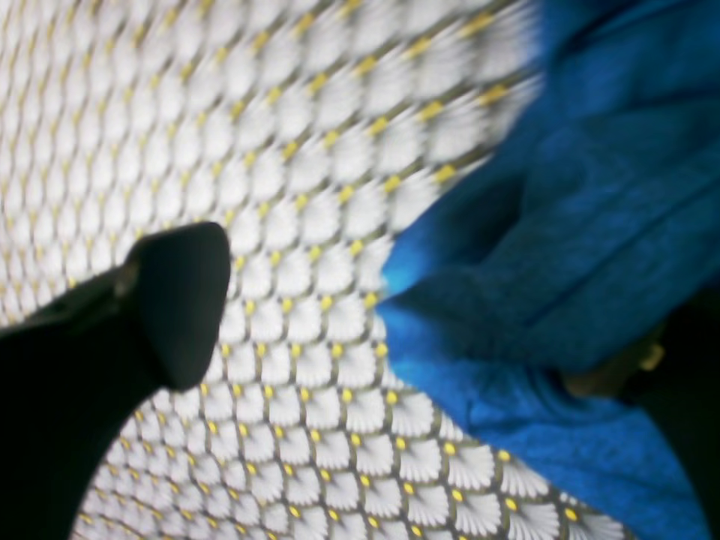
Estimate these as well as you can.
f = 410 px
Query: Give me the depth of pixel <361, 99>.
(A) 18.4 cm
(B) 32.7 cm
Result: A
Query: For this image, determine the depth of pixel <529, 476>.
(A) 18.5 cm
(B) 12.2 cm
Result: A
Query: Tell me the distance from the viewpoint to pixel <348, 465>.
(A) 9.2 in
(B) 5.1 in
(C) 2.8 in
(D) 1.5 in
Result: A
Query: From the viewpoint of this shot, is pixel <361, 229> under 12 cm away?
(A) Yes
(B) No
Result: B
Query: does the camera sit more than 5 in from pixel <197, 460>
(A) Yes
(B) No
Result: A
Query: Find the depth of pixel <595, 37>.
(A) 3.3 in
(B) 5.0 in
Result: B
